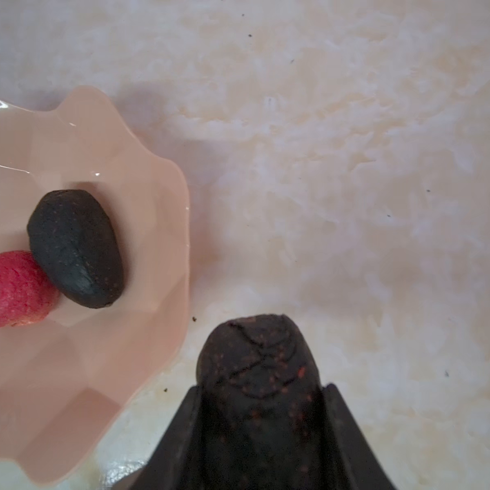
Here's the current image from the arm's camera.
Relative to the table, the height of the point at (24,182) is 0.023 m.
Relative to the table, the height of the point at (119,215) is 0.018 m.
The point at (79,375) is 0.022 m above the table.
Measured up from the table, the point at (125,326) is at 0.018 m.
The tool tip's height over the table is 0.136 m.
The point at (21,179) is 0.025 m above the table.
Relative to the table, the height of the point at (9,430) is 0.043 m.
